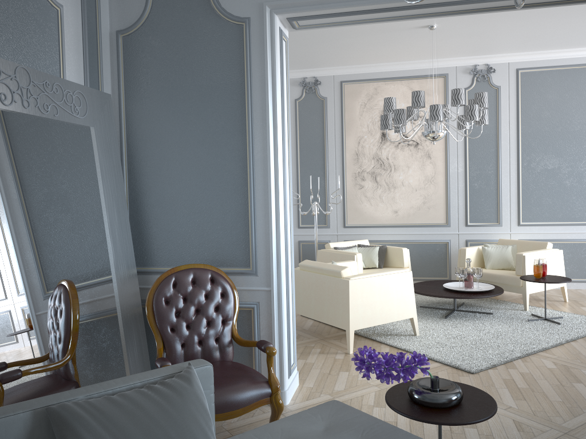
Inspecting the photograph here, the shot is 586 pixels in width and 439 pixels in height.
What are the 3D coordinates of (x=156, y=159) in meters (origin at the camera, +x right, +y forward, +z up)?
(-0.80, 2.97, 0.30)

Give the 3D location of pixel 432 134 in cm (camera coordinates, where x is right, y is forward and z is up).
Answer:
(130, 473, 72)

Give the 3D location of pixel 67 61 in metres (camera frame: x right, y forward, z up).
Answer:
(-1.16, 2.60, 0.77)

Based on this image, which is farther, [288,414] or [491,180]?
[491,180]

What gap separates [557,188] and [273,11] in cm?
450

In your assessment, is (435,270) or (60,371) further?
(435,270)

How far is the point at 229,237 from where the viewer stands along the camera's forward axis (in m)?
2.90

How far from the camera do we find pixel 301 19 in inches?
112

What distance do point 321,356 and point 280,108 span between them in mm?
1865

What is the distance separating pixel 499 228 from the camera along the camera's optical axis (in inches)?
237

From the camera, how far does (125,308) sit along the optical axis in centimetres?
276

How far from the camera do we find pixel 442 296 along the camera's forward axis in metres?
4.56

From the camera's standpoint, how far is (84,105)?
2.64 metres

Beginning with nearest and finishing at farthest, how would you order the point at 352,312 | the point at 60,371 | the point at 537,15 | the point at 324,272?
the point at 60,371 → the point at 352,312 → the point at 324,272 → the point at 537,15

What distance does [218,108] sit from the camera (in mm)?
2879

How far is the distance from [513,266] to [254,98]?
3.82 meters

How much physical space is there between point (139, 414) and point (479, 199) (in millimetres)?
5459

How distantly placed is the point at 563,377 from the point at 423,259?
308cm

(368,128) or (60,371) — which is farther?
(368,128)

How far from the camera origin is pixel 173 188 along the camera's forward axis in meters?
2.96

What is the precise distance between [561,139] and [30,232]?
5.68m

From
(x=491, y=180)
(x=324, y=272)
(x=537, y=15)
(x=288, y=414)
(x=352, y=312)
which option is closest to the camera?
(x=288, y=414)

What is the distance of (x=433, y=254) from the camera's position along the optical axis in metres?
6.19
